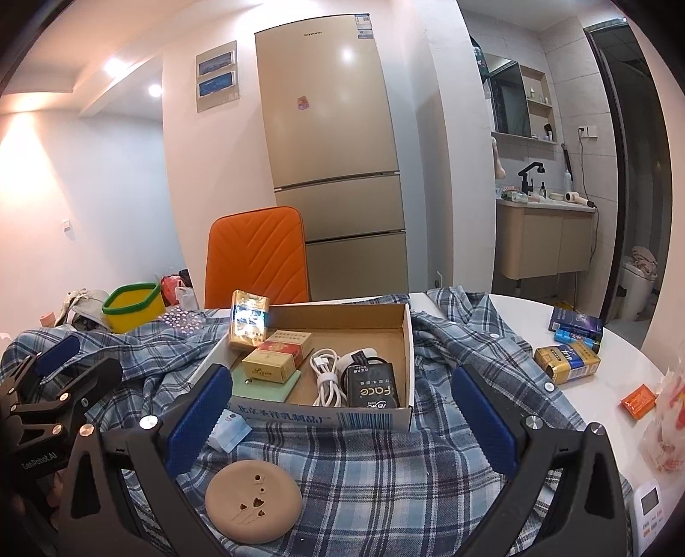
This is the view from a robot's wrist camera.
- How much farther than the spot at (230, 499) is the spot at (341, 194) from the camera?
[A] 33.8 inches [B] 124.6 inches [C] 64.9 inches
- [A] 33.8 inches
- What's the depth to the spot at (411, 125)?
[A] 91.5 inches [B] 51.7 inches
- [B] 51.7 inches
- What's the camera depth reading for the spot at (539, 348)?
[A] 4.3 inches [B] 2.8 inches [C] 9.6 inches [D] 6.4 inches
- [C] 9.6 inches
